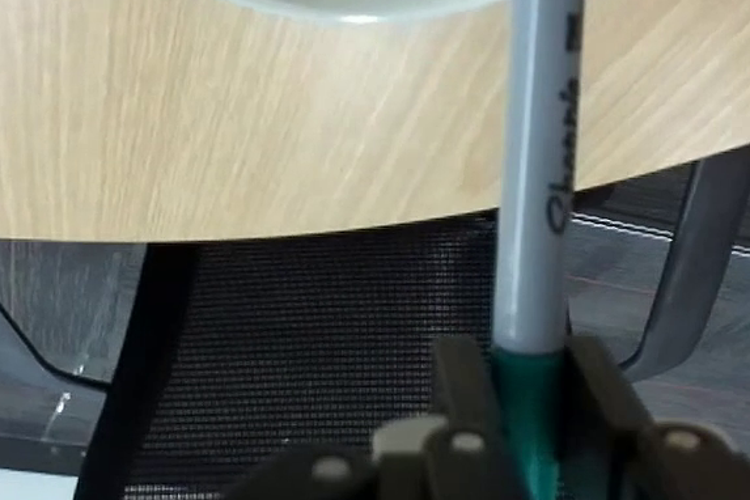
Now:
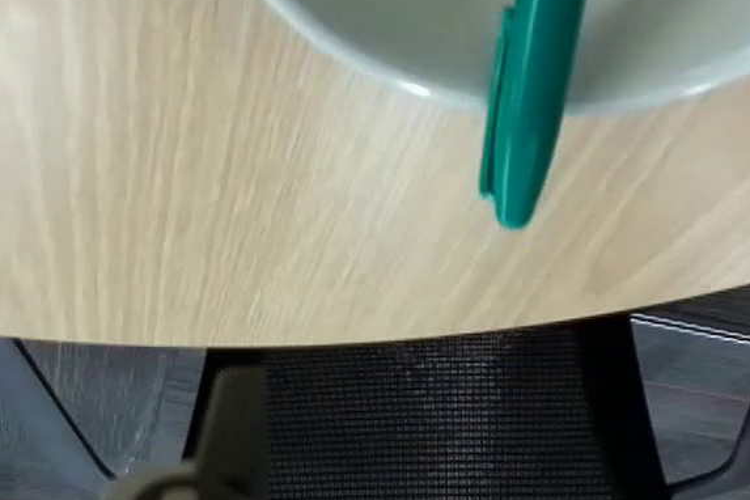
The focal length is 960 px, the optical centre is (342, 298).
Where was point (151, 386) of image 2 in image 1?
[106, 286]
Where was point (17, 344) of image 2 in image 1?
out of view
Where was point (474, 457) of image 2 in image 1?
[400, 350]
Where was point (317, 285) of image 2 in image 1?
[210, 182]
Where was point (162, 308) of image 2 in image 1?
[67, 203]
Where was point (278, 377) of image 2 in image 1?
[215, 274]
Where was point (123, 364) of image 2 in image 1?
[77, 264]
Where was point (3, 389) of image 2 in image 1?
out of view
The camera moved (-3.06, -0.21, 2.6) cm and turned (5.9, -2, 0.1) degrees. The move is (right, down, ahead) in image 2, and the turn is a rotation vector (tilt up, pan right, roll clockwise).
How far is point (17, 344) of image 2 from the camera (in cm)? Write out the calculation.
In image 1: out of view, so can't triangulate
Estimated depth: about 65.1 cm
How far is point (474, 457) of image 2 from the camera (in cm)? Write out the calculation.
In image 1: (400, 350)
Lens distortion: small
Without the rotation = (400, 350) rotated by (-5.9, 2, -0.1) degrees = (435, 450)
Parallax in x = 435 - 474 = -39 px
Pixels from centre = 435 - 342 = 93 px
Depth = (focal length * move right - pixels from centre * move ahead) / parallax = (960 * (-3.06) - 93 * 2.6) / (-39) = (-2937.6 - 241.8) / (-39) = -3179.4 / (-39) = 81.5 cm
